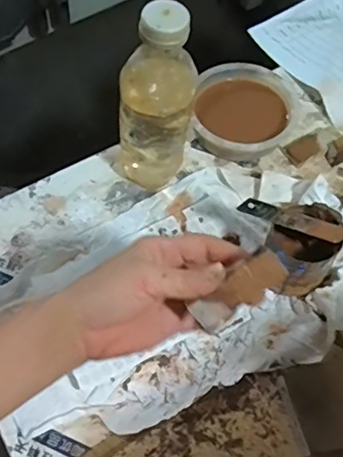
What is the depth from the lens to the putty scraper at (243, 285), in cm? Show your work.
Opposite edges: (194, 319), (280, 260)
Actual span parallel to the image plane ≈ 7.2 cm
Span in the image = √((280 - 194)² + (319 - 260)²) = 104 px
Focal length ≈ 530 px
Depth = focal length · actual span / span in the image = 530 · 7.2 / 104 = 36.7 cm
